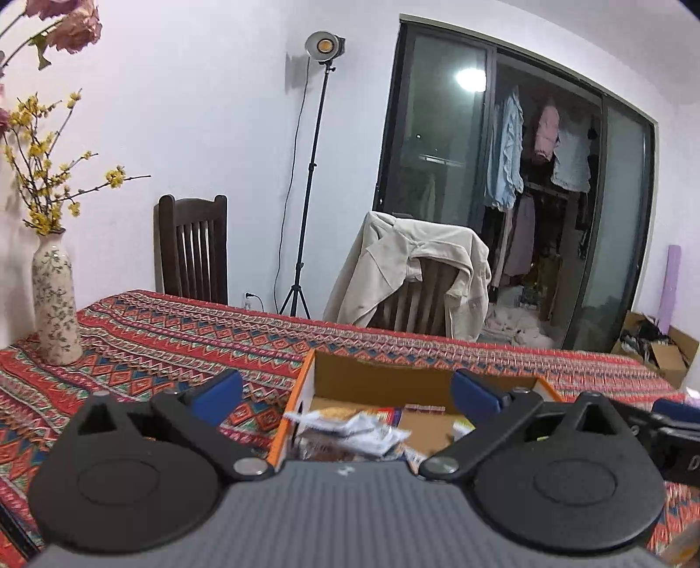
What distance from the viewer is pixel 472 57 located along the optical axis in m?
1.67

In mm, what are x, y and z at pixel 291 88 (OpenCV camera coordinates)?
(-311, -1132, 1553)

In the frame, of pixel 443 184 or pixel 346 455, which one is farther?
pixel 443 184

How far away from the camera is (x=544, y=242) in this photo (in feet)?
10.99

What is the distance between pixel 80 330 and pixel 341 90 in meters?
1.77

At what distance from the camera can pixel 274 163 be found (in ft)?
5.15

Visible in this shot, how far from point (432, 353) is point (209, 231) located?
826 millimetres

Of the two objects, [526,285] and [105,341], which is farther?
[526,285]

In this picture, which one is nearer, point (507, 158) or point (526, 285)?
point (507, 158)

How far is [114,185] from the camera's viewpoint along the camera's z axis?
0.39 meters

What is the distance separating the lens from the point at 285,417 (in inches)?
10.38

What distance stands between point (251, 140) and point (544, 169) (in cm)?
267.5

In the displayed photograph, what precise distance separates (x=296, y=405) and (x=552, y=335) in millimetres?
3221

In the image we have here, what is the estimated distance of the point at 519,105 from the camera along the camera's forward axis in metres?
2.14

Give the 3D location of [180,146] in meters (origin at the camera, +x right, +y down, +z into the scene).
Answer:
(-0.468, -0.405, 0.767)

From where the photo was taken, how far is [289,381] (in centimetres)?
44.8

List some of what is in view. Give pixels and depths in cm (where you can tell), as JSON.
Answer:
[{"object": "beige jacket", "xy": [411, 271], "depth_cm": 118.9}, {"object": "open cardboard box", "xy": [376, 376], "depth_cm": 41.0}, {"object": "flowered vase", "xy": [56, 302]}, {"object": "light stand", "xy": [308, 183], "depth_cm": 172.7}]

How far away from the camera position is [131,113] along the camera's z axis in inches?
20.97
